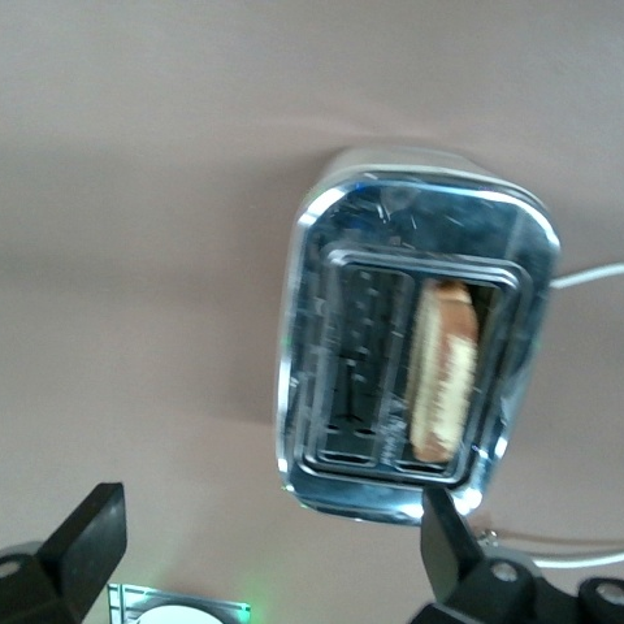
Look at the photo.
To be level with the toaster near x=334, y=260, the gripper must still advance 0.133 m.
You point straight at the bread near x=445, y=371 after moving 0.084 m to the right and 0.016 m up.
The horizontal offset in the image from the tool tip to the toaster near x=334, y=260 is 0.025 m to the right.
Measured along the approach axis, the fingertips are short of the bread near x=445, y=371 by 0.110 m.
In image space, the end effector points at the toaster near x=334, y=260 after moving up.
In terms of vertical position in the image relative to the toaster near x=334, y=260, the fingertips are further down.
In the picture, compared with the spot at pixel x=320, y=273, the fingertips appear lower.
